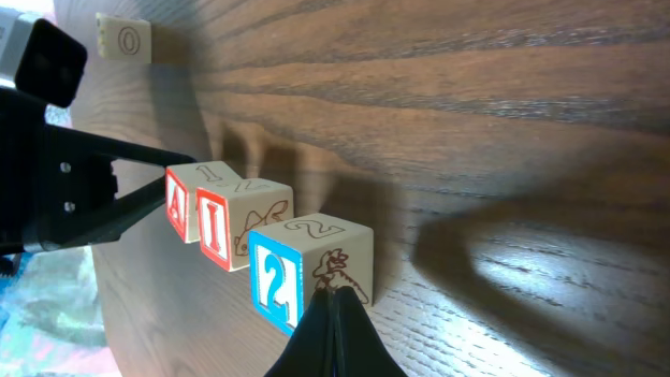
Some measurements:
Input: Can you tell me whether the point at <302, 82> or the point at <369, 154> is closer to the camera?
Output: the point at <369, 154>
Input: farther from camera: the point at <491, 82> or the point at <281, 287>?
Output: the point at <281, 287>
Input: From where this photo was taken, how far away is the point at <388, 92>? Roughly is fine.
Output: 10 cm
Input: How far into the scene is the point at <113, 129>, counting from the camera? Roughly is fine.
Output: 40 cm
